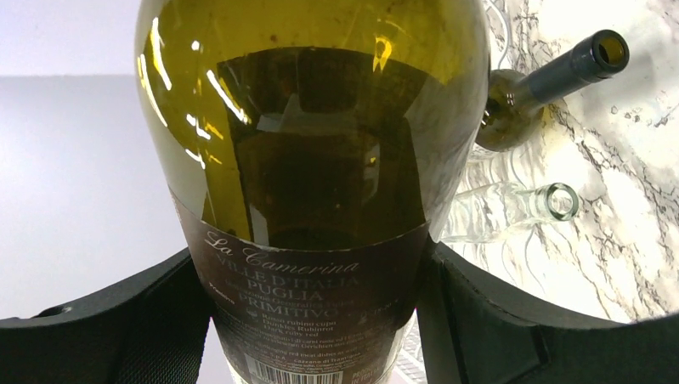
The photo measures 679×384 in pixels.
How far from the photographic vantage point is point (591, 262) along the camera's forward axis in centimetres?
30.1

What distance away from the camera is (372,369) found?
111mm

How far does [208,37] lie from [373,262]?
4.9 centimetres

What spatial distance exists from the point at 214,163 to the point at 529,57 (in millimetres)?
381

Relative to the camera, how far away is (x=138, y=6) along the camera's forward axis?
612mm

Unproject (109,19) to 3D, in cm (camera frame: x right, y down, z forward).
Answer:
(-39.9, -29.8, 62.9)

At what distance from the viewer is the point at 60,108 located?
2.291 ft

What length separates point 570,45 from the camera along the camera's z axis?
0.308m

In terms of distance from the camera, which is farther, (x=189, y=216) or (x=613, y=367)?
(x=189, y=216)

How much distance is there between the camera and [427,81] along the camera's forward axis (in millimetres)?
63

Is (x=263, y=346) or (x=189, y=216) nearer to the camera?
(x=189, y=216)

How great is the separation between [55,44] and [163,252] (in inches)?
16.81

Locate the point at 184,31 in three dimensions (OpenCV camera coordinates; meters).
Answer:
(-0.024, -0.025, 0.056)

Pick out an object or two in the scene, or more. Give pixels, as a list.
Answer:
- clear bottle (515, 211)

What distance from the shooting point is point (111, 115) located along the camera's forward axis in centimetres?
71.3

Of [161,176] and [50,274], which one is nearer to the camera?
[50,274]

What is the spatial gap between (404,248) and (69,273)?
696 mm

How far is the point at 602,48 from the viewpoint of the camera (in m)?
0.234
